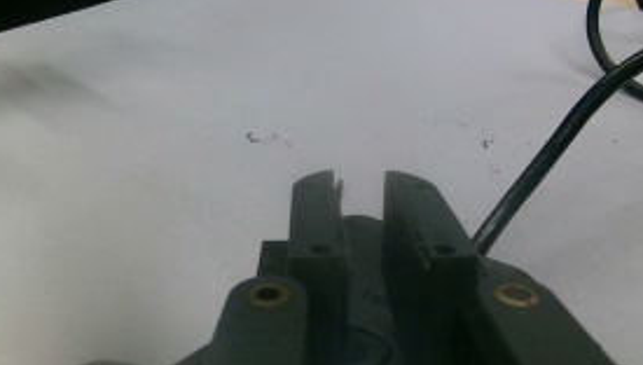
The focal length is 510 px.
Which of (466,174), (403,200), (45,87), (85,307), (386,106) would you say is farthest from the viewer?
(45,87)

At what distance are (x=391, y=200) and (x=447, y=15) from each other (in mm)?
364

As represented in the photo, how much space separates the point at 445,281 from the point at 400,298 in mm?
14

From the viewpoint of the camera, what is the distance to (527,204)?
0.230 meters

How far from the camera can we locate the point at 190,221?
242 millimetres

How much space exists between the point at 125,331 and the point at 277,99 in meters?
0.183

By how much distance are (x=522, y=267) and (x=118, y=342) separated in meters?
0.159

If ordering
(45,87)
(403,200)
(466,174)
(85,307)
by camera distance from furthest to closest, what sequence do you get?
1. (45,87)
2. (466,174)
3. (85,307)
4. (403,200)

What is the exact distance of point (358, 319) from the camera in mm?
100

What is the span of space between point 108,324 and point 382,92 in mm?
210

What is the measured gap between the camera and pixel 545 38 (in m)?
0.365

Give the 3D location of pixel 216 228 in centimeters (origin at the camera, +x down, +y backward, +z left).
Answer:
(2.1, -23.7, 4.9)

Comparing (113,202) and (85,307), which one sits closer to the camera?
(85,307)

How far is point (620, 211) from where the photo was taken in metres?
0.221

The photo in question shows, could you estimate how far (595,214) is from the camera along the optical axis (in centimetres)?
22.0

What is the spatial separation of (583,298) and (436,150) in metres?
0.107

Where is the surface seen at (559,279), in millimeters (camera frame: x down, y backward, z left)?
(37, -194, -91)

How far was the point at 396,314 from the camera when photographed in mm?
91

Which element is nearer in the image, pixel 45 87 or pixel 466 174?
pixel 466 174

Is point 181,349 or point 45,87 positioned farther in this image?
point 45,87

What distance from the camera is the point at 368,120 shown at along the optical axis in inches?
11.81

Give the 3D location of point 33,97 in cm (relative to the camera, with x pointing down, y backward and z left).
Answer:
(-6.3, -37.2, 21.3)

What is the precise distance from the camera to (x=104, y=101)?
0.355 m
